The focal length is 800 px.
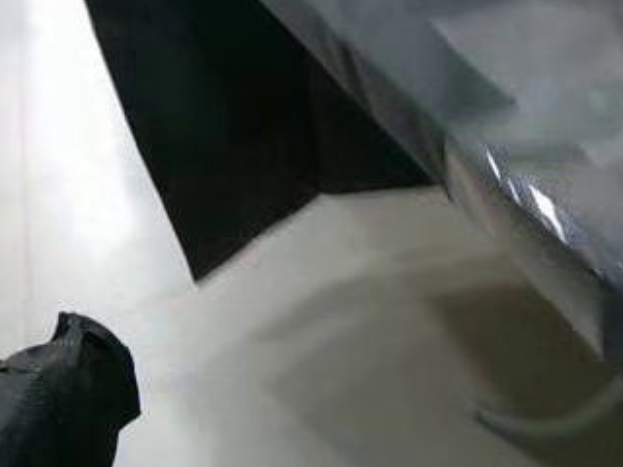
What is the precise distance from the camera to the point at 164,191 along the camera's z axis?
2.907 ft

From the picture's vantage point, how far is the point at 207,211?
0.922 meters

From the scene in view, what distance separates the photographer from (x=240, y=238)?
0.971m

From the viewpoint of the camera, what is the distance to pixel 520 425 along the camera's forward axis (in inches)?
37.42
